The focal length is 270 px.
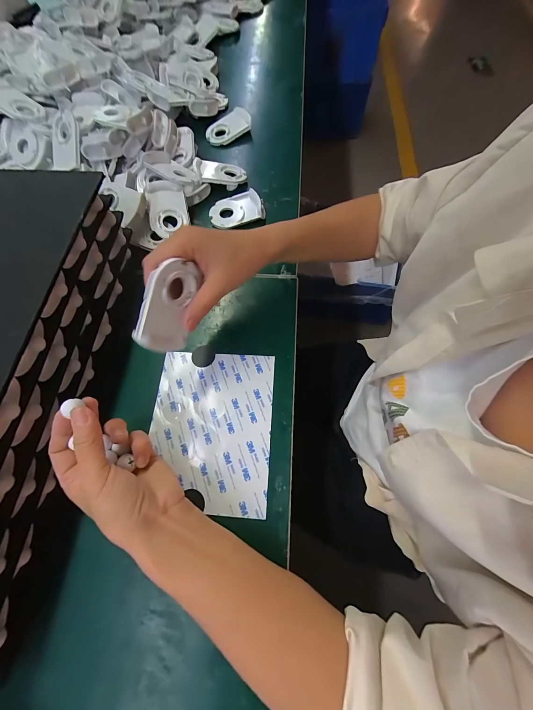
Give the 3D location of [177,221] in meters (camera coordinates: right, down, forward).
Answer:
(-0.135, -0.204, 0.409)

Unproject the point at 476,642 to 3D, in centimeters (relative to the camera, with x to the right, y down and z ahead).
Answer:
(13.6, 18.6, 17.4)

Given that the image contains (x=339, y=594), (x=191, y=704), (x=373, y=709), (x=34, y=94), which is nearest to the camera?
(x=373, y=709)

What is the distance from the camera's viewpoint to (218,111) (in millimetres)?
548

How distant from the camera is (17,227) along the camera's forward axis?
30.9 centimetres

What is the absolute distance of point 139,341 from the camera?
23.4 centimetres

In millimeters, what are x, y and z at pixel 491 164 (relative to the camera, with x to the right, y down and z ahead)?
(163, -138, 195)

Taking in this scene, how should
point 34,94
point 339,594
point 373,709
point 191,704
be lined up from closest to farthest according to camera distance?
1. point 373,709
2. point 191,704
3. point 339,594
4. point 34,94

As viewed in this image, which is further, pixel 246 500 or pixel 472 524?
pixel 246 500

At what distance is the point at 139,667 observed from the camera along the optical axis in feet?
0.77

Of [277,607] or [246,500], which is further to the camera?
[246,500]

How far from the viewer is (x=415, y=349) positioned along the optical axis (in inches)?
10.20

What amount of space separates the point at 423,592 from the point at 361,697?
0.27 metres

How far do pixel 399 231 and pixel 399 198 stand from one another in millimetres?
35

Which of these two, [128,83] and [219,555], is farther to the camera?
[128,83]

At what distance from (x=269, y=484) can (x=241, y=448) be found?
46mm

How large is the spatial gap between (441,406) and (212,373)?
0.792ft

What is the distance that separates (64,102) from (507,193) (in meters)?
0.67

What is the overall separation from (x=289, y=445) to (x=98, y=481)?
17.6 cm

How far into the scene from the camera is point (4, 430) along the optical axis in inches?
8.83

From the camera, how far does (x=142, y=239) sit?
15.89 inches

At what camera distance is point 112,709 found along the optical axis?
0.22m

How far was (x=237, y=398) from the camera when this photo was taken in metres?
0.31
